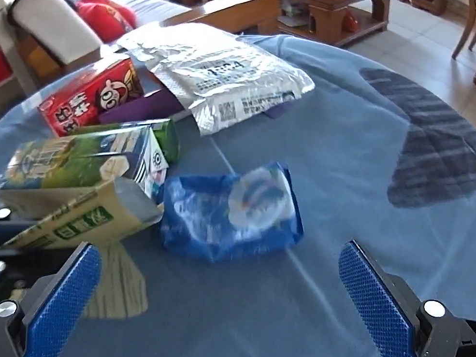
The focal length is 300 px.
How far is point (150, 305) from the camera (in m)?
0.138
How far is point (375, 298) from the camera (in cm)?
7.7
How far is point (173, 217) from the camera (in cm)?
15.1
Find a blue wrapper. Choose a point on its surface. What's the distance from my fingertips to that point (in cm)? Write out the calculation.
Where the fingertips would meet: at (219, 249), depth ≈ 12.9 cm
Blue wrapper: at (215, 218), depth ≈ 15.5 cm
Ahead = object depth - fingertip depth = 15.5 - 12.9 = 2.6 cm
Right of the fingertips ≈ -0.2 cm
Down from the fingertips ≈ -1.0 cm
Total distance = √(ahead² + right² + down²) = √(2.6² + (-0.2)² + (-1.0)²) = 2.8 cm
